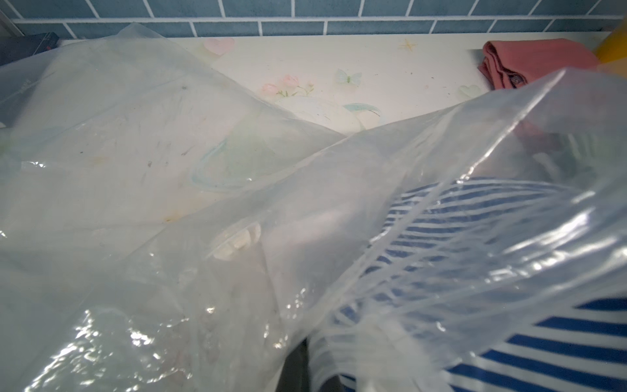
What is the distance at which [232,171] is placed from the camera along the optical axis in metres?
0.27

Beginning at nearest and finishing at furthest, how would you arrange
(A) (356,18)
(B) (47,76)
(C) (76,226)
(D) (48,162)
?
(C) (76,226) → (D) (48,162) → (B) (47,76) → (A) (356,18)

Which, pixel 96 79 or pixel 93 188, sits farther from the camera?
pixel 96 79

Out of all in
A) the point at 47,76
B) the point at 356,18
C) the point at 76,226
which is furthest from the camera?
the point at 356,18

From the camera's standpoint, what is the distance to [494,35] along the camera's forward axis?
42.7 cm

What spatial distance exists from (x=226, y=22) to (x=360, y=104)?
0.28m

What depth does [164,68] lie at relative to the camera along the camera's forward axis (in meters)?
0.34

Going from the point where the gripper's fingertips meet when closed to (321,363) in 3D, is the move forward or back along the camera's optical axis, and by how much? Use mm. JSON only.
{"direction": "back", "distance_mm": 24}

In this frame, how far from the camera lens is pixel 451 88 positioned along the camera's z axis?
1.138 feet

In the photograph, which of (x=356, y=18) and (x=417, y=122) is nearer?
(x=417, y=122)

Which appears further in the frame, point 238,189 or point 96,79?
point 96,79

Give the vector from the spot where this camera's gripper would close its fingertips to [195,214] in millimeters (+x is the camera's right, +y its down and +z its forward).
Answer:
(-131, -38, 160)

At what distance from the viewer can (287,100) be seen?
0.32 metres

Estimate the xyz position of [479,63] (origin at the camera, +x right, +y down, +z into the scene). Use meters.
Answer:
(0.295, -0.224, 0.376)

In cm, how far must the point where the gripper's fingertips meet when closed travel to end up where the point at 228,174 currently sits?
21.6

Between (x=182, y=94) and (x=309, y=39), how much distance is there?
235mm

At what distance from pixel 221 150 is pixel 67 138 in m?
0.20

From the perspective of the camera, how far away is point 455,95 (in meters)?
0.34

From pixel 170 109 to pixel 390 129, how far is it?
1.012ft

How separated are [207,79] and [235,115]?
0.285 ft

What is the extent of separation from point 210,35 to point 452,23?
0.47 meters

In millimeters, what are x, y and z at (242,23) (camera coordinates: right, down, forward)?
(-117, -302, 393)

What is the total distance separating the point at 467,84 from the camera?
35.2 centimetres

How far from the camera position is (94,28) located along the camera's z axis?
36.7cm

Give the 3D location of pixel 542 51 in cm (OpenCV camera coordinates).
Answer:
(37.2, -22.6, 34.8)

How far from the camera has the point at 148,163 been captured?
0.27 meters

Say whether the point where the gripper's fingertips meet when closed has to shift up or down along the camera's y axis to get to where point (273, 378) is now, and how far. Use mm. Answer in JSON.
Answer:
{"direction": "down", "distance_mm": 78}
